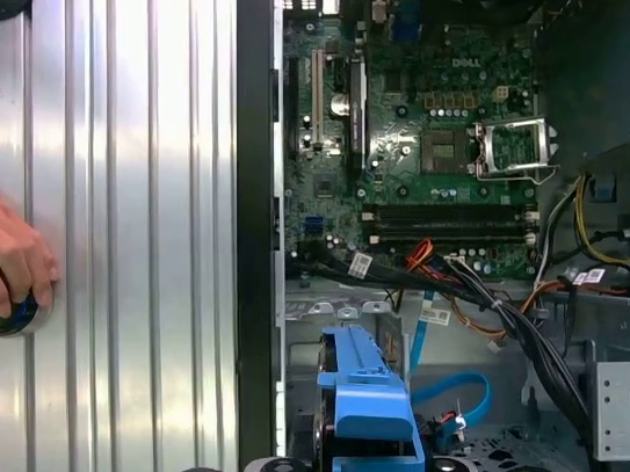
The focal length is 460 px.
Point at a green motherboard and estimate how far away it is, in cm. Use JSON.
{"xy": [413, 190], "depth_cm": 42.7}
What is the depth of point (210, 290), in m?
0.441
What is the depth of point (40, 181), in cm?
43.8
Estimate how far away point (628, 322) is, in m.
0.303
